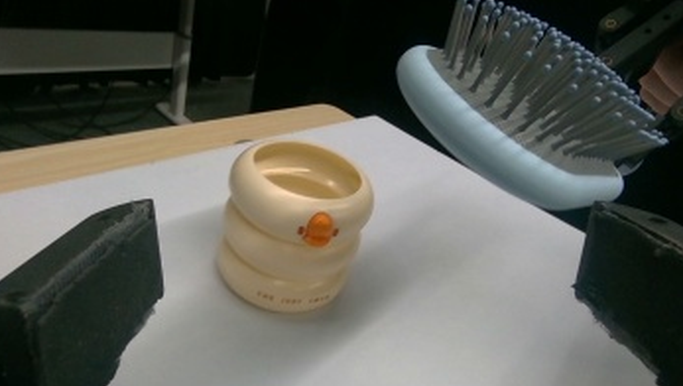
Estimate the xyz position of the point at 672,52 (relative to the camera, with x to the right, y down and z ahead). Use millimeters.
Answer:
(188, -80, 245)

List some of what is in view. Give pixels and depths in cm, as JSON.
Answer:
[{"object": "cream ringed cup", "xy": [296, 223], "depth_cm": 26.4}]

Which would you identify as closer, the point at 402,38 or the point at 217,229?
the point at 217,229

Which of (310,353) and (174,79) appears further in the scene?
(174,79)

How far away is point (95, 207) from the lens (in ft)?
1.151

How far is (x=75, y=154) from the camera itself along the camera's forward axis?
0.424 metres

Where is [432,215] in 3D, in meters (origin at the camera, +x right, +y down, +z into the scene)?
(0.104, 0.026, 0.499)

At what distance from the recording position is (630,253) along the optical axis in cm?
7.7

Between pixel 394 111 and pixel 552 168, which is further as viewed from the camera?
pixel 394 111

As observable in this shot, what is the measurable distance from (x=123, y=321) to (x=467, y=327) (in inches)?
13.02

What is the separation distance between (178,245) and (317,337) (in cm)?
13.6

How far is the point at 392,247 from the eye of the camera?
42.5cm

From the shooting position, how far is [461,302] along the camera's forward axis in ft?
1.262

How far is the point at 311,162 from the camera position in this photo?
0.339 metres

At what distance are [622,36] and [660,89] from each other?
75 mm

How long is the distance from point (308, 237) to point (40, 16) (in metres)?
1.613

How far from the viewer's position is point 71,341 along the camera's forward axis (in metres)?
0.060

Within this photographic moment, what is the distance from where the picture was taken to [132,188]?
385 mm
